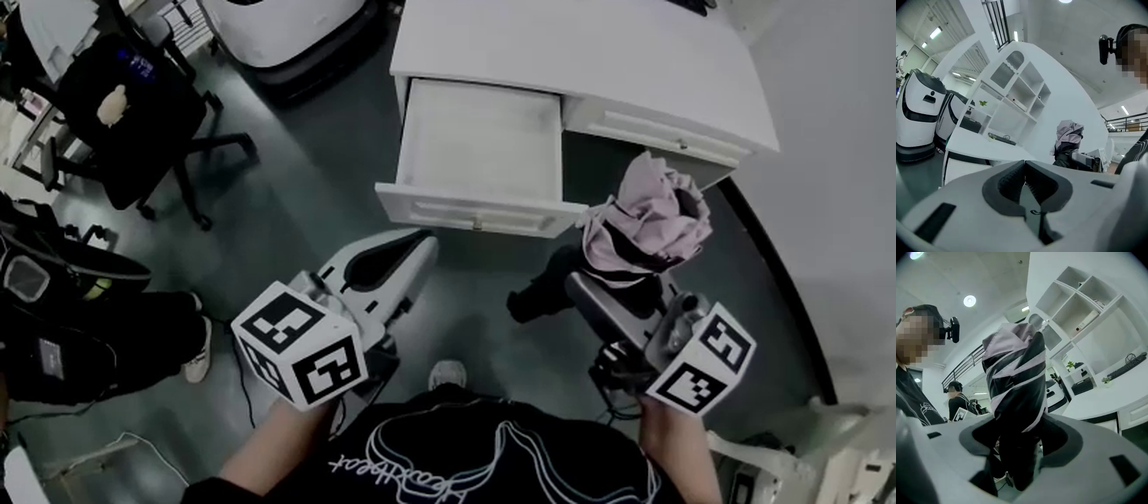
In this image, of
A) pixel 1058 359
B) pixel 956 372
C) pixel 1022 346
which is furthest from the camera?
pixel 956 372

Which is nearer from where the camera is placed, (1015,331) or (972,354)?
(1015,331)

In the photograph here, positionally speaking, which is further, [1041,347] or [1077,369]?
[1077,369]

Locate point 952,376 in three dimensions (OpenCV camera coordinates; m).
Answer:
(-3.606, -0.054, 2.989)

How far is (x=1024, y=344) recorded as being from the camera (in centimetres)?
8.6

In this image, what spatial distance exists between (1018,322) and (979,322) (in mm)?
1958

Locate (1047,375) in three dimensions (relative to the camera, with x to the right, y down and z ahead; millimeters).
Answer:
(692, -60, 1977)

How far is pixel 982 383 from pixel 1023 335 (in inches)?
159.00

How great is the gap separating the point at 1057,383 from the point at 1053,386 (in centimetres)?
10.4

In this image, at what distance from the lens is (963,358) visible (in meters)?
2.949

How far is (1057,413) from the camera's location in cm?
112.2

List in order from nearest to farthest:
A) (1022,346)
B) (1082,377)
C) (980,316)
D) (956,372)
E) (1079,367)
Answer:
1. (1022,346)
2. (1079,367)
3. (1082,377)
4. (980,316)
5. (956,372)

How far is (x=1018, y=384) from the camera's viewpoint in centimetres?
7.9

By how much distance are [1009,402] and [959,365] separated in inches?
166.78

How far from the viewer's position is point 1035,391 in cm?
8.5

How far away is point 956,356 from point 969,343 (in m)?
1.065

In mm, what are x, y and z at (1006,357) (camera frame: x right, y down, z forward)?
(-17, -23, 81)

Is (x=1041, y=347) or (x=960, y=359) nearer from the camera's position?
(x=1041, y=347)

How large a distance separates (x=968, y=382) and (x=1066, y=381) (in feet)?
10.395

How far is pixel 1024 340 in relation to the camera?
0.090 metres

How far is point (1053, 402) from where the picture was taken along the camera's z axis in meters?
1.167

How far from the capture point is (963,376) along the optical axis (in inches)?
103.29

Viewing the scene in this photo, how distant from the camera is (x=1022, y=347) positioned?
0.084 meters
